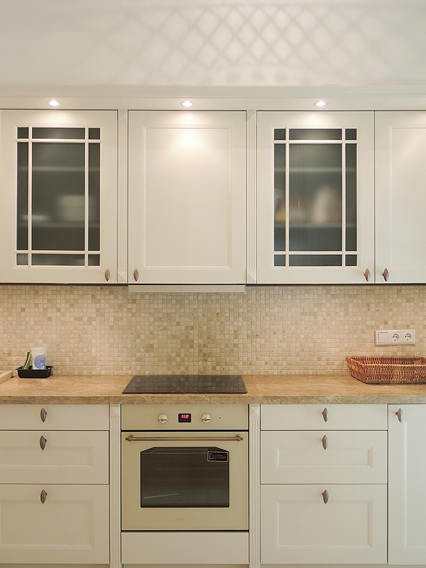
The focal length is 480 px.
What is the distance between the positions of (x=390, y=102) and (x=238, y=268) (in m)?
1.09

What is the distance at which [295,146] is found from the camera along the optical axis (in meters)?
2.45

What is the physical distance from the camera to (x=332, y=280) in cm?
246

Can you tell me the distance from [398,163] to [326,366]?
1160mm

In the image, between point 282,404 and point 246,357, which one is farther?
point 246,357

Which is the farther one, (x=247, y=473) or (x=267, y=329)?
(x=267, y=329)

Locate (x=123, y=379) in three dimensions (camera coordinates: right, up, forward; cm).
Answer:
(-49, -52, 260)

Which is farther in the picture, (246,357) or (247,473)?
(246,357)

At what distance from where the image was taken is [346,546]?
7.39 ft

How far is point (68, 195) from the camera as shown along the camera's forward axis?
7.97 ft

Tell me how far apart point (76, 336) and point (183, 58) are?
1.58 meters

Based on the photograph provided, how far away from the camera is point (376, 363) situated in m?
2.72

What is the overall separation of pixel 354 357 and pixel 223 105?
154cm

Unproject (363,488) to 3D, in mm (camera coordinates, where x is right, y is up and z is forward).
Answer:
(708, -963, 2261)

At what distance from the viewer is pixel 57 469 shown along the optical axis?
2223mm

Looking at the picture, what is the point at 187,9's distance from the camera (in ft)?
7.51

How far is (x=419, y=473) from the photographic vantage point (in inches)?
89.3

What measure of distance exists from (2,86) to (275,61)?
1284 millimetres

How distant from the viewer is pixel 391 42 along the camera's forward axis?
231 cm

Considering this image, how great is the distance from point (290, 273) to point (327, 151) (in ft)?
2.13

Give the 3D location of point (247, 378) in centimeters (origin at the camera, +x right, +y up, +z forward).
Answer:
(19, -52, 265)
